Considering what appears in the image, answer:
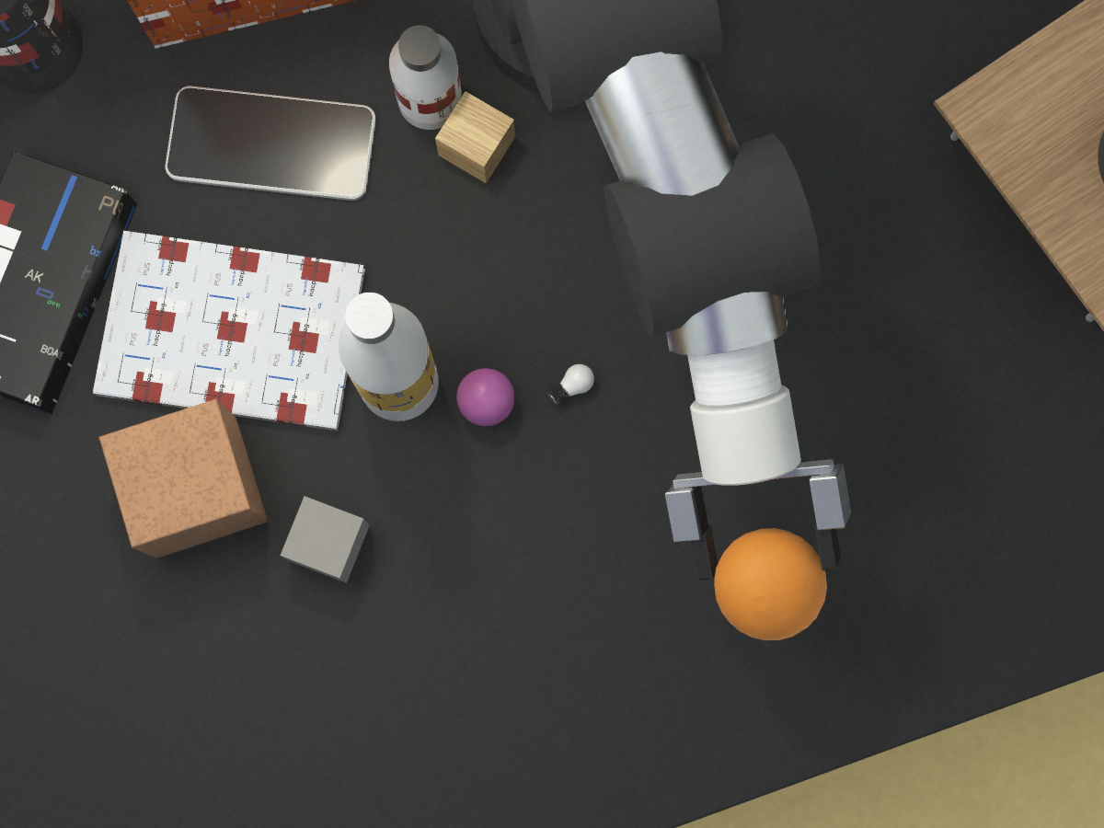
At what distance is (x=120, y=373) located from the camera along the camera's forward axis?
1.408 m

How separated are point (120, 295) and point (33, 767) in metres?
0.353

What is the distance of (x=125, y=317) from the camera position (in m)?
1.415

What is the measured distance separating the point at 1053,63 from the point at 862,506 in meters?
0.357

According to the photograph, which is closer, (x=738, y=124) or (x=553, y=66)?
(x=553, y=66)

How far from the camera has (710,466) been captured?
1.261 meters

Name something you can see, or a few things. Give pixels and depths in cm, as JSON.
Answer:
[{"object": "box", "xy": [183, 479], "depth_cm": 132.1}, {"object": "block", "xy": [475, 137], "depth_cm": 140.6}]

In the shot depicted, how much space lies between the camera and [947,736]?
2.054 meters

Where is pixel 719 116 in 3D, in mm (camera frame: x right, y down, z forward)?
(108, -191, 1208)

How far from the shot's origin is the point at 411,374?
1.278 metres

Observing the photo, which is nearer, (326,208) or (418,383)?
(418,383)

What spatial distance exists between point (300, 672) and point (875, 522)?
0.439m

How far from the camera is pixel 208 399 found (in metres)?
1.404

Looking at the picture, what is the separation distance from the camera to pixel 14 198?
1400 mm

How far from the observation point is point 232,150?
4.727ft

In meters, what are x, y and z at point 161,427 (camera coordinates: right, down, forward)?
(-0.275, 0.009, 1.327)

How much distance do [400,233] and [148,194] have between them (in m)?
0.196

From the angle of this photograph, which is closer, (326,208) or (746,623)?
(746,623)
